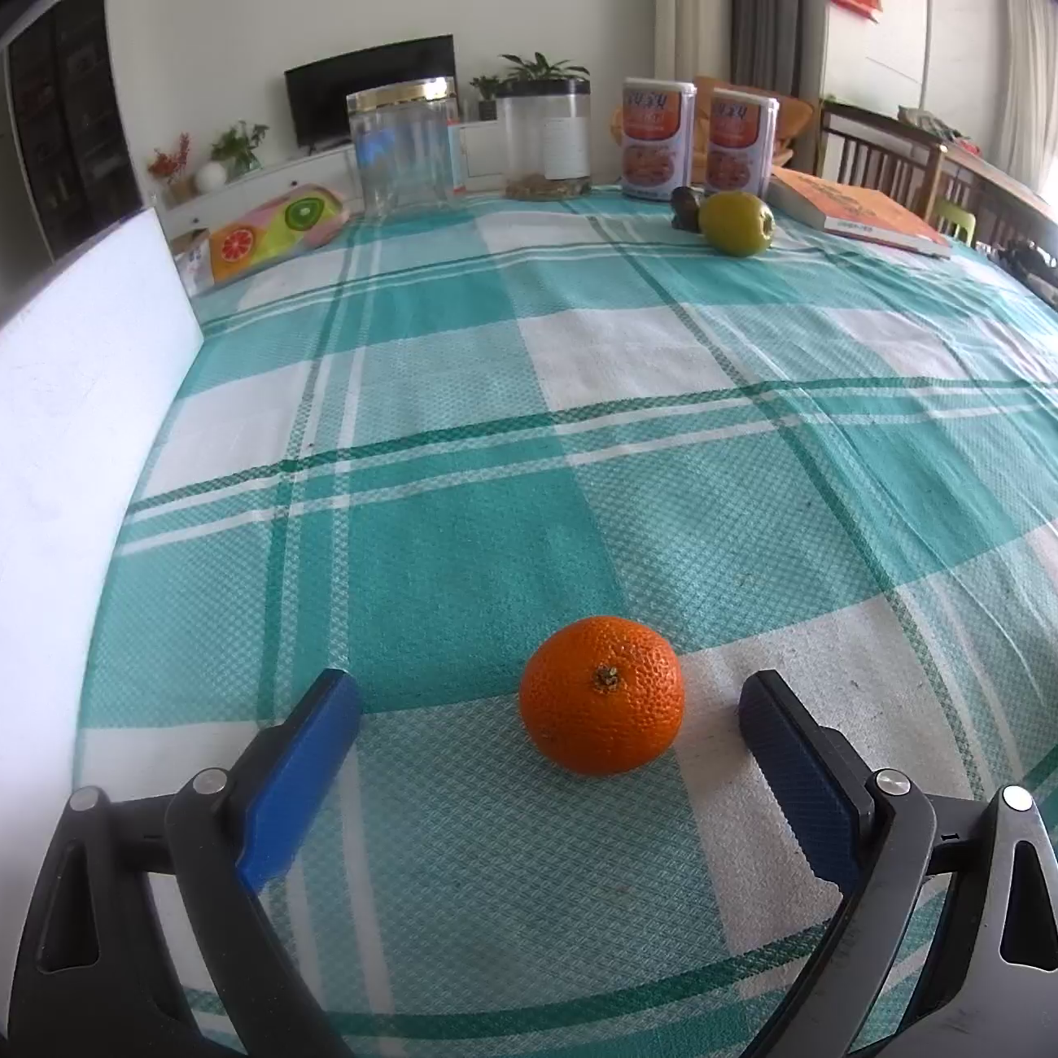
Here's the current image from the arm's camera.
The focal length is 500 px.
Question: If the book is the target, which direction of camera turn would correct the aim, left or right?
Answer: Right

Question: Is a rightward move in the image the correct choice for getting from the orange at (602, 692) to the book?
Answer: Yes

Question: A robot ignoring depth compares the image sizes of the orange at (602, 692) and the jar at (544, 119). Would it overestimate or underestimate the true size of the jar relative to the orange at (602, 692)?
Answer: Underestimate

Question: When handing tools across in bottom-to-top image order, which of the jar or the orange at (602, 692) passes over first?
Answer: The orange

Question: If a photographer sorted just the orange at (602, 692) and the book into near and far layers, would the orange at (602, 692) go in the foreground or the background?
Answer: The foreground

